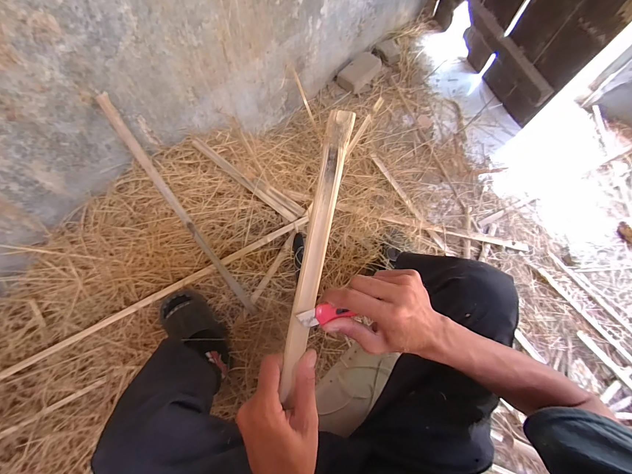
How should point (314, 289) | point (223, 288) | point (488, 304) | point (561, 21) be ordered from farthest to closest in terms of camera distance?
point (561, 21) > point (223, 288) > point (488, 304) > point (314, 289)

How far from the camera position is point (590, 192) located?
113.4 cm

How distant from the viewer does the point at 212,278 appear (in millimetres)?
820

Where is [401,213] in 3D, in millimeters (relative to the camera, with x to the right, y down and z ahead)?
(320, -86, 1034)

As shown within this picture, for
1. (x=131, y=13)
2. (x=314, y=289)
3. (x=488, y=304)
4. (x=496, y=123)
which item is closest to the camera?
(x=314, y=289)

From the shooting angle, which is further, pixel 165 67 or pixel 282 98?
pixel 282 98

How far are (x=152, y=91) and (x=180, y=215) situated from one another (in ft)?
1.070

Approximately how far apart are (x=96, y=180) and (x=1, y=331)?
48.4 centimetres

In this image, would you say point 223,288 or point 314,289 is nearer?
point 314,289

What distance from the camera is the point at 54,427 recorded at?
72.6 centimetres

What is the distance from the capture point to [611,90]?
1119 millimetres

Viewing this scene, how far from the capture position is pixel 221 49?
2.564 ft

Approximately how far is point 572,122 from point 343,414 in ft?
5.255

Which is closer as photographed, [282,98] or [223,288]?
[223,288]

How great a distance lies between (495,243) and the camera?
993mm

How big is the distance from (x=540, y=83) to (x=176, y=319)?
58.16 inches

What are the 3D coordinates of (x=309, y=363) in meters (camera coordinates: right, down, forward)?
(-0.006, 0.133, 0.292)

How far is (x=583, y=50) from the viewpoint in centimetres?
88.0

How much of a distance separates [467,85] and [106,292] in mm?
1667

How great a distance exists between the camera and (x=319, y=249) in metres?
0.285

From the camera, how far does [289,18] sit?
882 mm

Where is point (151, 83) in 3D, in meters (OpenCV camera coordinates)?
(-0.417, -0.389, 0.707)

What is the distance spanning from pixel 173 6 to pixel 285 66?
445 mm
